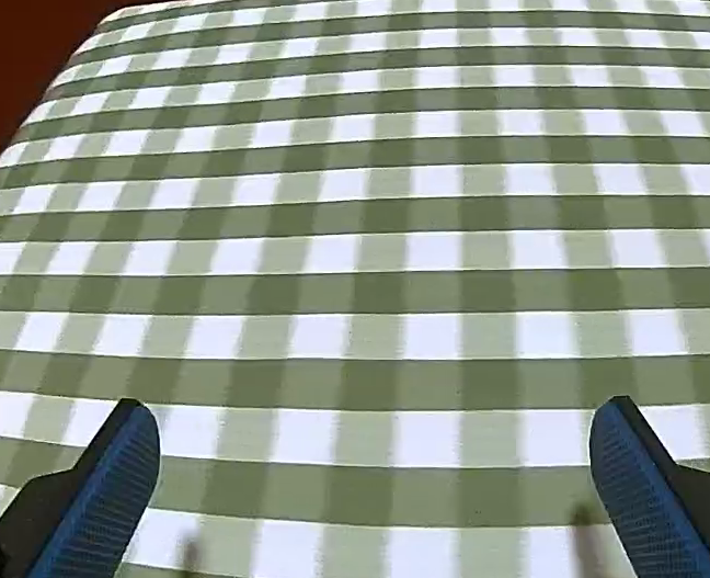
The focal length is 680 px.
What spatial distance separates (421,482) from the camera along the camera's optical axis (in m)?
0.14

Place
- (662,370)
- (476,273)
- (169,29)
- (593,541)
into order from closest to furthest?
1. (593,541)
2. (662,370)
3. (476,273)
4. (169,29)

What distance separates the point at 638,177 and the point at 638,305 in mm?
50

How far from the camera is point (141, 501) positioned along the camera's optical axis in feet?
0.35

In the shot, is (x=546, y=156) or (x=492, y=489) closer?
(x=492, y=489)

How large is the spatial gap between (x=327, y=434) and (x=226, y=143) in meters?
0.12

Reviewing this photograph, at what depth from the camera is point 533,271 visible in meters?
0.18

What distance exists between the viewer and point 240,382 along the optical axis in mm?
168

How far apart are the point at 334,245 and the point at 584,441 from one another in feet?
0.29

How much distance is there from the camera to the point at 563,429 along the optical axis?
0.484 feet

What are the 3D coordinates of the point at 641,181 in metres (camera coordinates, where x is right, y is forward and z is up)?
(0.088, 0.193, 0.032)

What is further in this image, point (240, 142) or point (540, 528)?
point (240, 142)

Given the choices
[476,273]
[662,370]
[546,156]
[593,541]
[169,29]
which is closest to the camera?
[593,541]

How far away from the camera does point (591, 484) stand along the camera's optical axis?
0.452ft

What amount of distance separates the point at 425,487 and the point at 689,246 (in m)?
0.10

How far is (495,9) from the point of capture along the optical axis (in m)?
0.27

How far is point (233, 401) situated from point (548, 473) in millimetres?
77

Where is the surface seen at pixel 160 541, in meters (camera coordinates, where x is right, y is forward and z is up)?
(-0.045, 0.143, -0.058)

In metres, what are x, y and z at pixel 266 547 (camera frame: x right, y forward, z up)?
(-0.019, 0.140, -0.057)

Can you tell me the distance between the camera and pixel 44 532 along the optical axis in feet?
0.26

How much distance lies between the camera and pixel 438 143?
0.22m

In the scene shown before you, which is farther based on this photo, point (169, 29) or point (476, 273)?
point (169, 29)

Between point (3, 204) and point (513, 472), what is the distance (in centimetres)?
20.1
